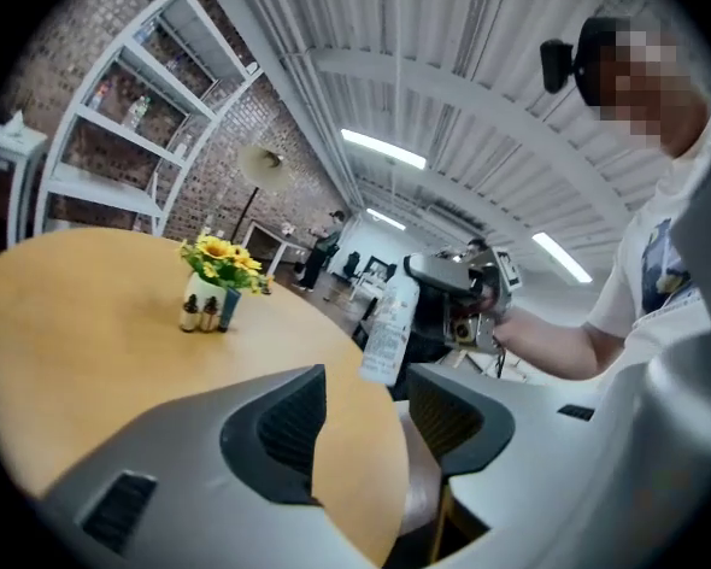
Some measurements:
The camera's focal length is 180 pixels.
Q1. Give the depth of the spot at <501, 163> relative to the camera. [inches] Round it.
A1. ~63 inches

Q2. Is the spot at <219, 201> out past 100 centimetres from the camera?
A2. yes

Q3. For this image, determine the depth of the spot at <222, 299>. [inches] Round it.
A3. ~15 inches

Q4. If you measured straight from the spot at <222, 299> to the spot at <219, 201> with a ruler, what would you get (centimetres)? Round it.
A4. ~246 centimetres

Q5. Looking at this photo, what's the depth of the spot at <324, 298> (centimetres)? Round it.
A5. ~369 centimetres

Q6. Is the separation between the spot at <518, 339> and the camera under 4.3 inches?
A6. no

